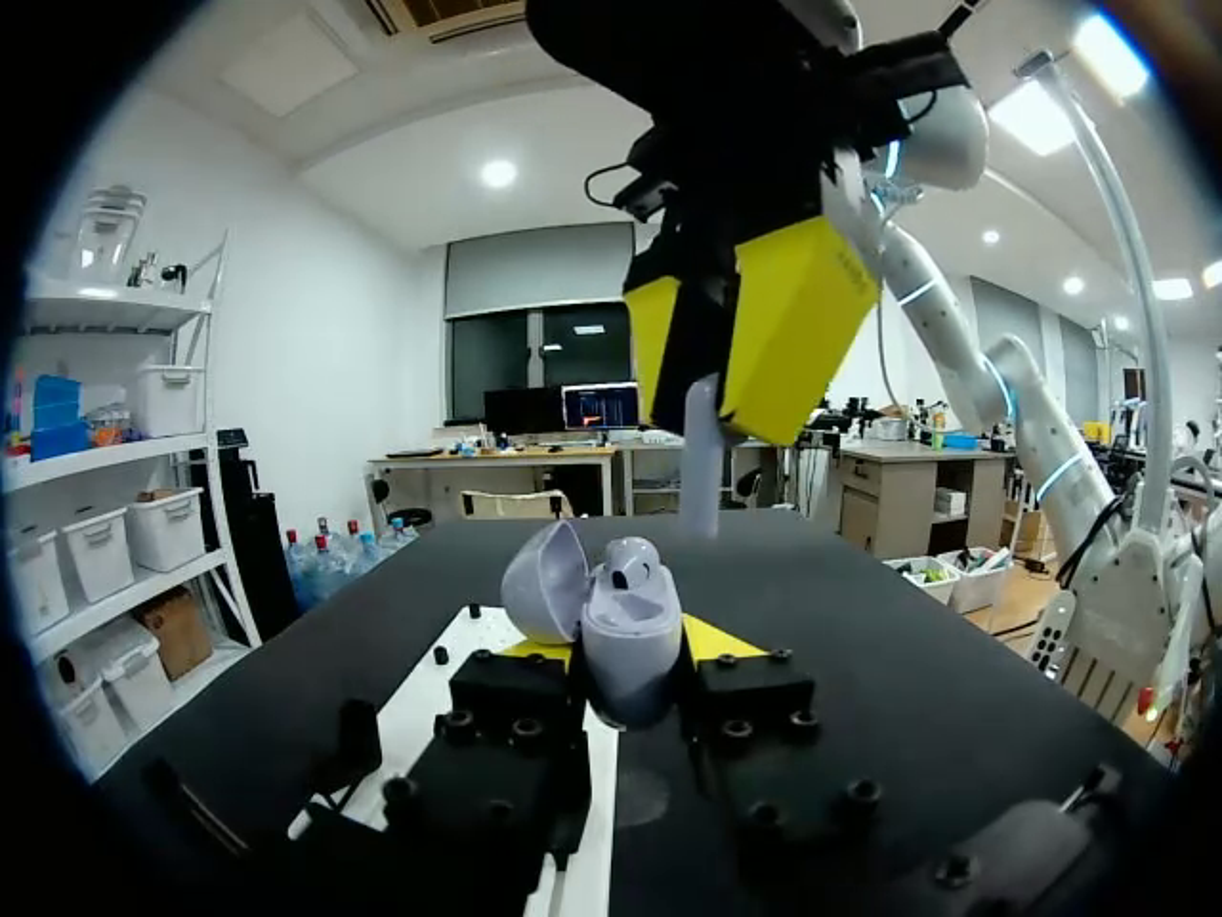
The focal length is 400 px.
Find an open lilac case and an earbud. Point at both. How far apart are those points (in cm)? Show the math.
Open lilac case: pixel (623, 610), depth ≈ 9.1 cm
Earbud: pixel (632, 562), depth ≈ 10.0 cm
Difference across the image ≈ 1.0 cm
Depth difference = 10.0 − 9.1 = 0.9 cm
Straight-line distance = √(difference across the image² + depth difference²) = √(1.0² + 0.9²) = 1.3 cm
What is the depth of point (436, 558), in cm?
50.8
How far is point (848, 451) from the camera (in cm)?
180.9
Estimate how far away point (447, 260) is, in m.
2.867
